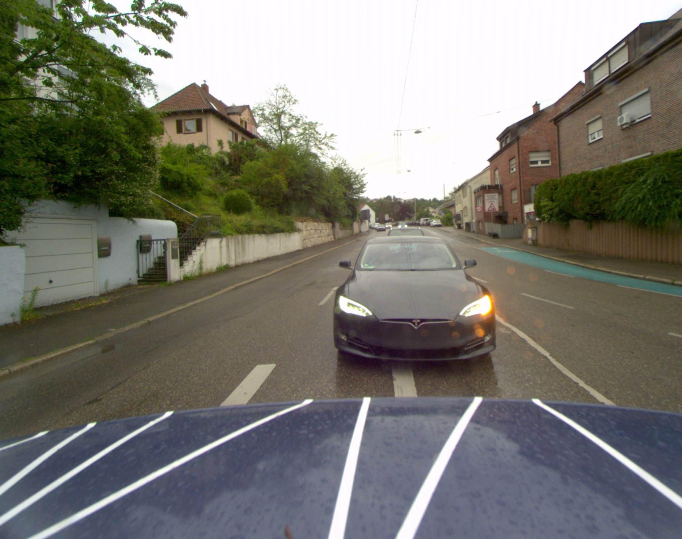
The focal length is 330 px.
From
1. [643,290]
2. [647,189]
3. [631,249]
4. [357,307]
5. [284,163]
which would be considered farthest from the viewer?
[284,163]

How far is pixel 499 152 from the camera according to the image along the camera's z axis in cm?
3131

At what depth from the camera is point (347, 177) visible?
50099mm

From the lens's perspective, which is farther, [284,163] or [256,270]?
[284,163]

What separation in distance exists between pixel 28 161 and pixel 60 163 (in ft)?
1.68

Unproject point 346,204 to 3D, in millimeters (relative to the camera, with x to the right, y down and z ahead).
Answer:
(904, -9017, 44624)

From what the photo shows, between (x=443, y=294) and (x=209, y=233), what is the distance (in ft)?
40.9

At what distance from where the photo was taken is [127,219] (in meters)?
11.3

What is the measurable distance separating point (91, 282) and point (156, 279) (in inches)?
76.7

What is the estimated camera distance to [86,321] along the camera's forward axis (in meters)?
7.50

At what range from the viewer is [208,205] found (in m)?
17.7

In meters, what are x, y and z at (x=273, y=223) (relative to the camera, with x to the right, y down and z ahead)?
(-3.83, -2.74, 19.18)

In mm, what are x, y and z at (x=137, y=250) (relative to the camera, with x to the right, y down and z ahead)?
(-6608, -695, 11405)

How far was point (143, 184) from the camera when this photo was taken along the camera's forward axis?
9.79 meters

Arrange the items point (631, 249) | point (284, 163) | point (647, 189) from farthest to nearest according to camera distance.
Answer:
point (284, 163) → point (631, 249) → point (647, 189)

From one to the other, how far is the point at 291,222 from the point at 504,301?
17168 millimetres

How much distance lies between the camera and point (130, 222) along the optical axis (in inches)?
440

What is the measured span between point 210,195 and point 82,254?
10724 millimetres

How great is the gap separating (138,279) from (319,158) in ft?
85.2

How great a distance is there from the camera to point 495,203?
28132 mm

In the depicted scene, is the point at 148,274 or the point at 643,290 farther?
the point at 148,274

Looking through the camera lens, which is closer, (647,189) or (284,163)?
(647,189)

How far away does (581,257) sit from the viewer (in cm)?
1429
